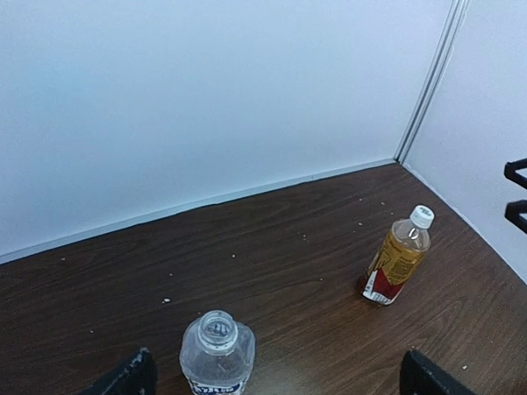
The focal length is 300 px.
If the arm picks up objects in order from the right of the image to the left, which does it grab first, the bottle located at (217, 353) or the white cap located at (422, 217)? Return JSON. Answer: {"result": "the white cap"}
Which side of the image centre is crowded by the white cap located at (422, 217), right or left? Return JSON. Answer: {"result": "right"}
Is it false that the white cap located at (422, 217) is closer to the camera than the bottle located at (217, 353)? Return JSON. Answer: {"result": "yes"}
Would the white cap located at (422, 217) need a longer hook than the bottle located at (217, 353) to pull it in to the camera? Return JSON. Answer: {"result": "yes"}
